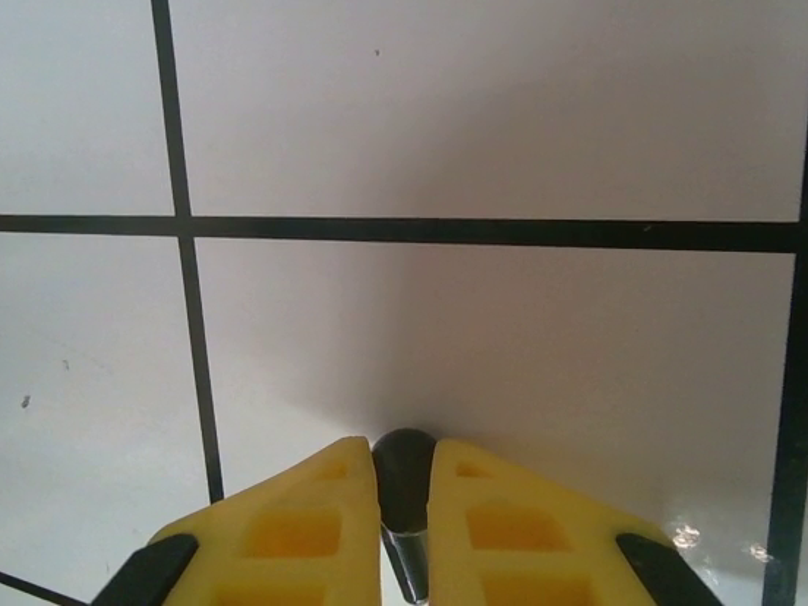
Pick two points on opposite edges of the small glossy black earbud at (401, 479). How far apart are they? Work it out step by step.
Real size ≈ 2.6 cm
Opposite edges: (396, 576), (405, 428)
Size in pixels = sqrt((405 - 396)^2 + (576 - 428)^2) = 148 px
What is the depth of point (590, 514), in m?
0.07
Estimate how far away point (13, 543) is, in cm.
15.5
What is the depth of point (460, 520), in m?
0.07
